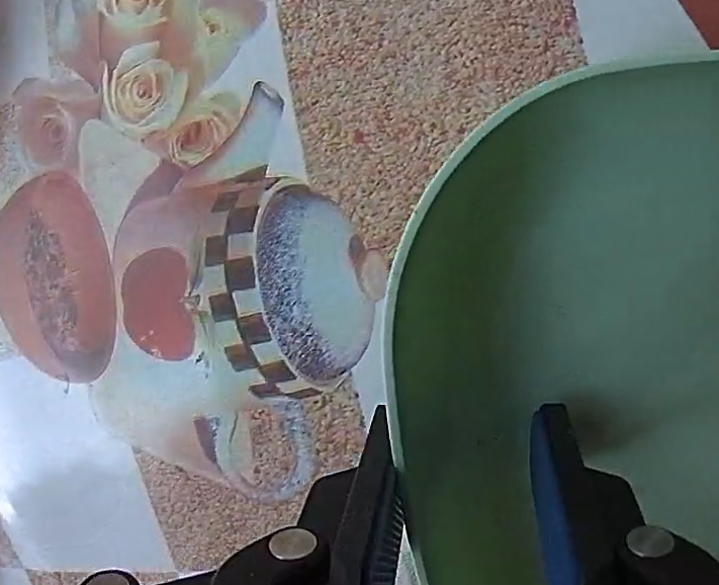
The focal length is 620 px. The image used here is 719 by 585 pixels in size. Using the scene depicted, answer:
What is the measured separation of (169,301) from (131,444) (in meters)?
0.054

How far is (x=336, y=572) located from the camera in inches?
3.14

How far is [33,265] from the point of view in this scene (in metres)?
0.193

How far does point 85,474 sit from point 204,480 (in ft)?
0.165

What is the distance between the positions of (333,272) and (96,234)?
79 millimetres

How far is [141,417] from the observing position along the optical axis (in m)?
0.196

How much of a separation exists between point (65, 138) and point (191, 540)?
0.141 m

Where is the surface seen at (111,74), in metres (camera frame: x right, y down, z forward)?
(-0.080, -0.066, 0.176)

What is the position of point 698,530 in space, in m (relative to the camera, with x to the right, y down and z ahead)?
(0.074, 0.056, 0.119)

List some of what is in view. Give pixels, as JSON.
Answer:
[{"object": "green plate", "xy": [697, 236]}]

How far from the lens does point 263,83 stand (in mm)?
169

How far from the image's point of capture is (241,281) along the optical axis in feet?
0.594

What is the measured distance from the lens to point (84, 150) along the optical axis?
182 mm

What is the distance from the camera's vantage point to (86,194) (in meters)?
0.185

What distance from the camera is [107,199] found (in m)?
0.184
